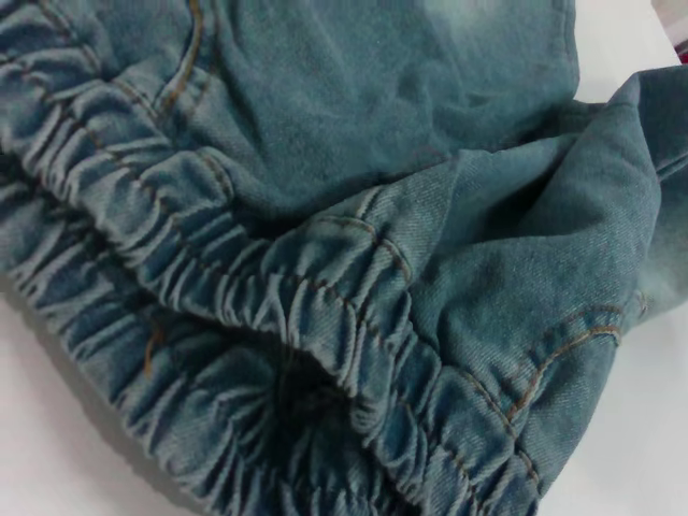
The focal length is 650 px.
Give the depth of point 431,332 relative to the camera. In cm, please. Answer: 20.4 cm.
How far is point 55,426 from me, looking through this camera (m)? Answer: 0.146 m.
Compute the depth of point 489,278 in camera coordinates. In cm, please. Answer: 22.3 cm.
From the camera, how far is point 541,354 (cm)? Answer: 21.6 cm.
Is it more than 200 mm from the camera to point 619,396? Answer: Yes.
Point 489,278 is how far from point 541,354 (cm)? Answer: 3.0 cm.
